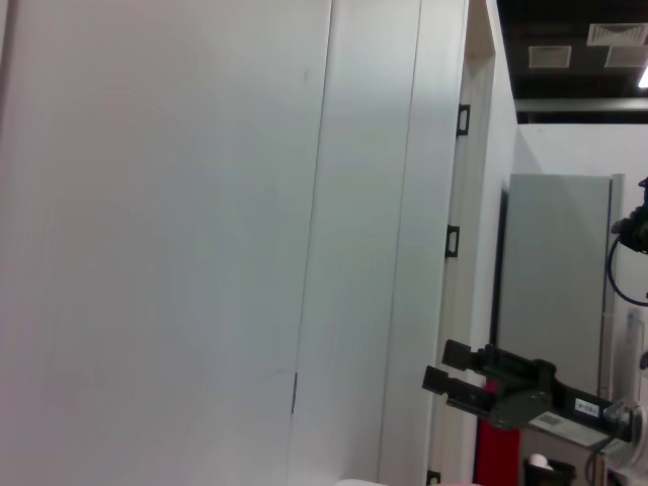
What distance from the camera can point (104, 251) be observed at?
33.4 cm

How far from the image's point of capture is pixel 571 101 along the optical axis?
10.078ft

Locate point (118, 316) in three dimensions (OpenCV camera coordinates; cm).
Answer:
(-11.1, 4.0, 34.7)

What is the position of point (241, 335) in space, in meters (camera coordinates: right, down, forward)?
(-0.059, 0.071, 0.484)

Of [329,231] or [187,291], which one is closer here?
[187,291]

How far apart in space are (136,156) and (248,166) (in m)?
0.127

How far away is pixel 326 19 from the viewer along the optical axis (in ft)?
1.946

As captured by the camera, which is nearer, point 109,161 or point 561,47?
point 109,161

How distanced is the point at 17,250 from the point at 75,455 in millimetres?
117

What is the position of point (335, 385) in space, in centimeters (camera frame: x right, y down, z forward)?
(2.1, 16.1, 71.0)

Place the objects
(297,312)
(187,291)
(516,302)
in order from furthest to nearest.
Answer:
(516,302) > (297,312) > (187,291)

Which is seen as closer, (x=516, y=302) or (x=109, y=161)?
(x=109, y=161)

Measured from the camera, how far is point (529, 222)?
6.266 feet

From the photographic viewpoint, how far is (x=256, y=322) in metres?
0.507

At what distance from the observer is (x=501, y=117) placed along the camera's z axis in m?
1.590

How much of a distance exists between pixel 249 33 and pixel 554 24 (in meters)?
2.629

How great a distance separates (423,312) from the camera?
1034mm

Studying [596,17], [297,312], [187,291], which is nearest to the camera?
[187,291]

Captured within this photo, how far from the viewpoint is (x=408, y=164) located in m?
0.895

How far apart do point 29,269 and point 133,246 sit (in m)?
0.070

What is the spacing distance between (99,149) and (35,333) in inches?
3.89

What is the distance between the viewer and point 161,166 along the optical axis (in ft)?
1.218

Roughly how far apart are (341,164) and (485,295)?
0.986 m
